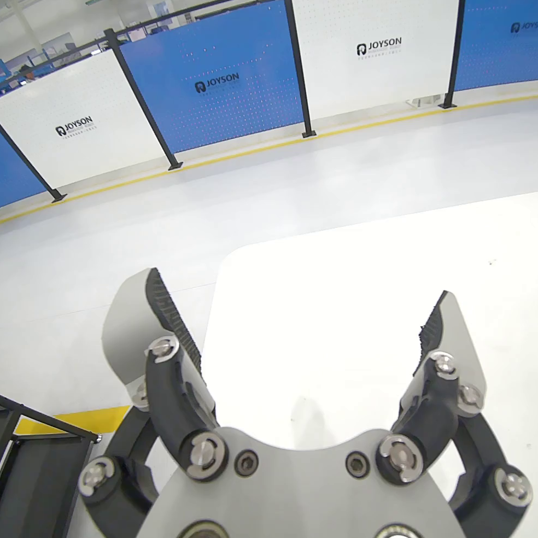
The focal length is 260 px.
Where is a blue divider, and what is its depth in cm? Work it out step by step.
Location: (214, 79)
Endpoints: (143, 96), (293, 59)
Size in pixels = √((293 - 143)² + (96 - 59)²) = 154 px
True size ≈ 135.5 cm
Distance from the camera = focal length · true size / size in pixels = 260 · 135.5 / 154 = 228.8 cm
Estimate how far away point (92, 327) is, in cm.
140.0
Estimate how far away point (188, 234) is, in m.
1.824
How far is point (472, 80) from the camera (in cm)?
239.1
